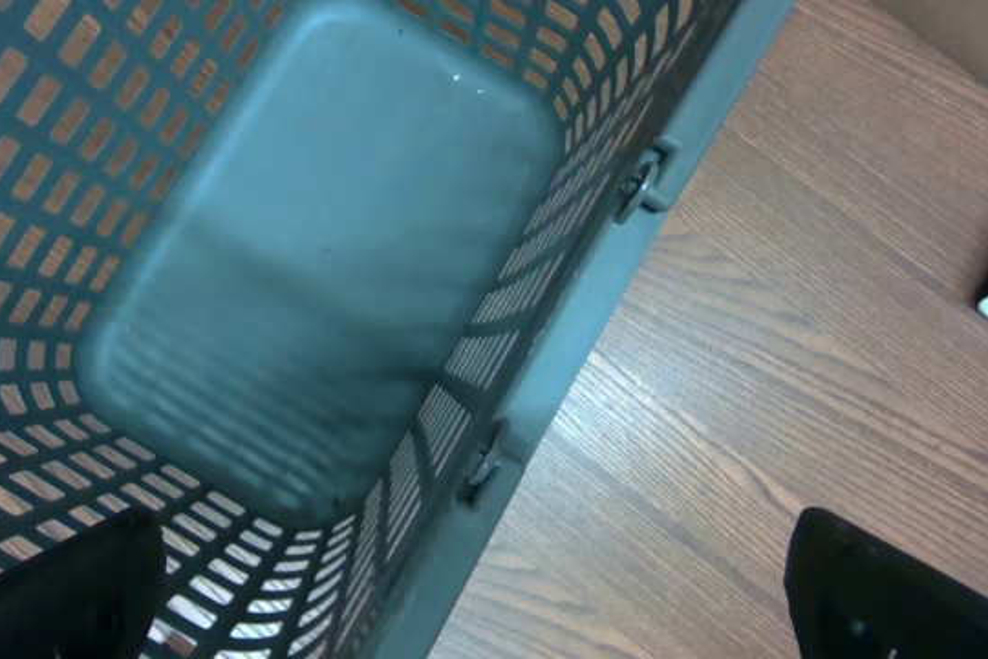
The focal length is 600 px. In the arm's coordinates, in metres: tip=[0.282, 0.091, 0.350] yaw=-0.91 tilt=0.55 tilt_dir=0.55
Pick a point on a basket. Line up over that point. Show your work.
Basket: at (335, 275)
Going straight down, the gripper lands at: (440, 449)
Error right in the image ≈ -0.072 m
Error up in the image ≈ 0.104 m
Image right, in the arm's axes = (cos(yaw), sin(yaw)) = (cos(-0.91), sin(-0.91)) = (0.614, -0.790)
Image up, in the arm's axes = (-sin(yaw), cos(yaw)) = (0.790, 0.614)
Move = error right × image right + error up × image up = -0.072 × (0.614, -0.790) + 0.104 × (0.790, 0.614) = (0.038, 0.121) m
Goal = tip + move = (0.282, 0.091) + (0.038, 0.121) = (0.320, 0.212) m
Length of the move = √(0.038² + 0.121²) = 0.127 m
Lined up already (within 0.02 m)? 0.127 ≥ 0.02, so no
